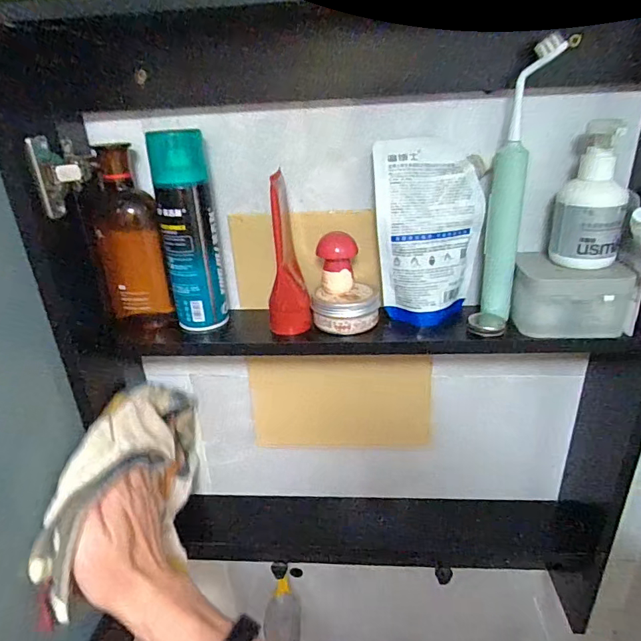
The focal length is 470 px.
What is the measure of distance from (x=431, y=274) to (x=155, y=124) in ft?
0.97

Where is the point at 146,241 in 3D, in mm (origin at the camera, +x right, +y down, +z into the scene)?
(-171, -77, 458)

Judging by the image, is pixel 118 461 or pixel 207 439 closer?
pixel 118 461

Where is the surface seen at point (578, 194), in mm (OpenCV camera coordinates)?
(221, -108, 400)

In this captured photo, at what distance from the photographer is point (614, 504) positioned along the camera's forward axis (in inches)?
19.14

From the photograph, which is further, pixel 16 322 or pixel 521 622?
pixel 521 622

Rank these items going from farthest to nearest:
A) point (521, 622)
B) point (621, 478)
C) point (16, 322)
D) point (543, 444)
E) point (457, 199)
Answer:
point (521, 622)
point (543, 444)
point (621, 478)
point (457, 199)
point (16, 322)

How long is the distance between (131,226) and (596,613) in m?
0.82

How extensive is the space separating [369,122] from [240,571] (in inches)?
25.39

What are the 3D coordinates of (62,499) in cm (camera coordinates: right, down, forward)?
(-21.0, 14.6, 37.9)

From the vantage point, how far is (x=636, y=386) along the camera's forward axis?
435 millimetres

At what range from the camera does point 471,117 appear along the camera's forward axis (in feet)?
1.39

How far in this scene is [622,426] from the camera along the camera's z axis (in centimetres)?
46.0

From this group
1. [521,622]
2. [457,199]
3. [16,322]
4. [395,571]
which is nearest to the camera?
[16,322]

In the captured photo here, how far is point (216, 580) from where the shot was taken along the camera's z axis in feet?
2.30

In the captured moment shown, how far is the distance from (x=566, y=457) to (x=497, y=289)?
0.872ft

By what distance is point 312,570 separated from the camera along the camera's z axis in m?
0.85

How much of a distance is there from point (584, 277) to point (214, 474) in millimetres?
502

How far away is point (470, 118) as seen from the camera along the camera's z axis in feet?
1.39

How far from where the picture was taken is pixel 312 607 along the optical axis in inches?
32.33

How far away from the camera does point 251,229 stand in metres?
0.48

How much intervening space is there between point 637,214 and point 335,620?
0.80 m

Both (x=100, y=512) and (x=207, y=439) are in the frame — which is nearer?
(x=100, y=512)
